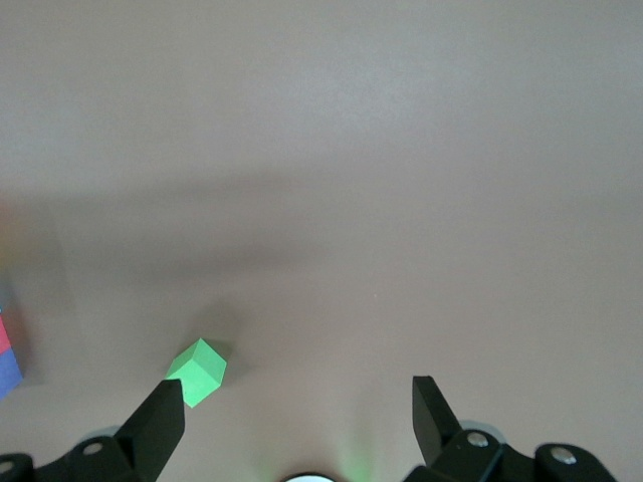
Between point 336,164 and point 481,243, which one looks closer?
point 336,164

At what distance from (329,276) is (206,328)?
0.693ft

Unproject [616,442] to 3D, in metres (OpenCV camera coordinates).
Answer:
(0.556, 0.380, 0.733)

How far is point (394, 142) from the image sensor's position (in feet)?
1.808

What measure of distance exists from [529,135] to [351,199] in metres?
0.276

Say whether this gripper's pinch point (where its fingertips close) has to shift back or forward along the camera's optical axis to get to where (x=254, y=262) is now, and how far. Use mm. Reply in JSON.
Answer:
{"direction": "forward", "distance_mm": 424}

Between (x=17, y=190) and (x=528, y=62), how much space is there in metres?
0.731

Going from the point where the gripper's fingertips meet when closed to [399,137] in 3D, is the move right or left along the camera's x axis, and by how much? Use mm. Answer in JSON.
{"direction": "right", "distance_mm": 118}

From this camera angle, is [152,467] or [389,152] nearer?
[152,467]

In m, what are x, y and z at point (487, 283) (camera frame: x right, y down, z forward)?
(0.263, 0.066, 0.623)

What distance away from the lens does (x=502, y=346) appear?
659mm

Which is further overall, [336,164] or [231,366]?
[231,366]

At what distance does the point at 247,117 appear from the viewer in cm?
52.9

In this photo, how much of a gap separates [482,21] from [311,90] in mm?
245

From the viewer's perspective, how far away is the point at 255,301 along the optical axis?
0.606 m

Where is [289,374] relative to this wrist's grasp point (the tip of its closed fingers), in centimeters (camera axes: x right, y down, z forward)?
(-4.6, 15.9, 48.2)

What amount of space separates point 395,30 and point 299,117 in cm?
16.9

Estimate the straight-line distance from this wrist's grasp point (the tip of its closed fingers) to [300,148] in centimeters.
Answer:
42.8

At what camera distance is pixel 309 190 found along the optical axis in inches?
22.16

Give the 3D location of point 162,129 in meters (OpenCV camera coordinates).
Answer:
(-0.220, -0.155, 0.526)

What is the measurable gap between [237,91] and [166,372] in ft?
1.477

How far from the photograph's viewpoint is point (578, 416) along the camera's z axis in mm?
711

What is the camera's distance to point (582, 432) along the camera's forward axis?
722 mm

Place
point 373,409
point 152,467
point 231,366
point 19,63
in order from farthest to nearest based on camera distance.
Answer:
point 373,409 → point 231,366 → point 19,63 → point 152,467

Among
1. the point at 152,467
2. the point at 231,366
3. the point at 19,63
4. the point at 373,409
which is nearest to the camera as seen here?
the point at 152,467

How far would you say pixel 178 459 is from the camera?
2.229 feet

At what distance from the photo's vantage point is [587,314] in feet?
2.136
